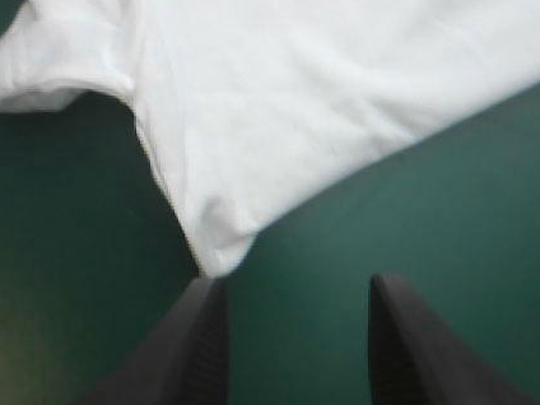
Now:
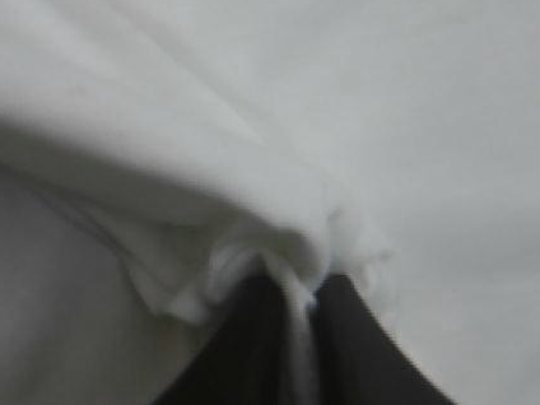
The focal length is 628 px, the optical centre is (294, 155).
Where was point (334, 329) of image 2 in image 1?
on the gripper
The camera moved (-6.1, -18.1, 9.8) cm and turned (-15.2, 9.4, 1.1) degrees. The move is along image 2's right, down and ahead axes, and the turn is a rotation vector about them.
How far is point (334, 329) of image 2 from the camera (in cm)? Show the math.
Match in image 1: it moves with the camera, so can't triangulate
Depth by eye: about 9.4 cm
